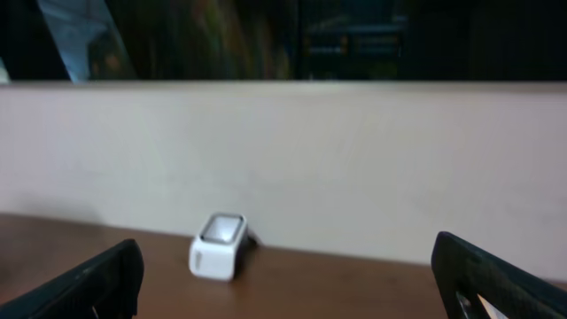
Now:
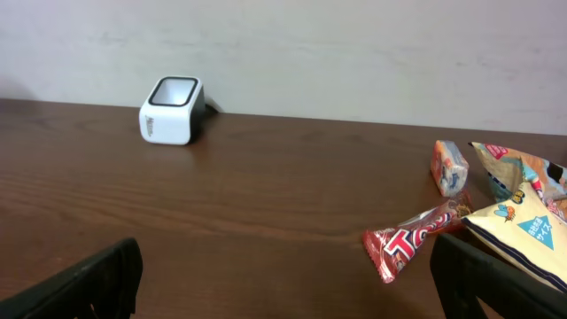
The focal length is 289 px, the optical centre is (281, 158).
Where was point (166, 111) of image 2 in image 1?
[214, 247]
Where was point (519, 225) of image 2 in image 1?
out of view
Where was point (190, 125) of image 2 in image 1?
[235, 262]
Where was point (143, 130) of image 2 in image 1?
[191, 263]
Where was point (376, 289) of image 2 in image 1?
out of view
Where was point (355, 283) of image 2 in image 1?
out of view
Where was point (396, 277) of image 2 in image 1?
out of view
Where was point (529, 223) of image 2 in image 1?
out of view
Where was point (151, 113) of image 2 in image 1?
[201, 249]
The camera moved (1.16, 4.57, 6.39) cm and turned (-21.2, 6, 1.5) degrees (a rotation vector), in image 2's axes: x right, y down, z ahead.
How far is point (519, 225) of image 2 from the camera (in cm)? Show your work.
Same point in image 1: out of view, so can't triangulate
Estimated depth ≈ 28.5 cm
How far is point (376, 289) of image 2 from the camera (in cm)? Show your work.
Same point in image 1: out of view, so can't triangulate
Estimated depth ≈ 26.7 cm
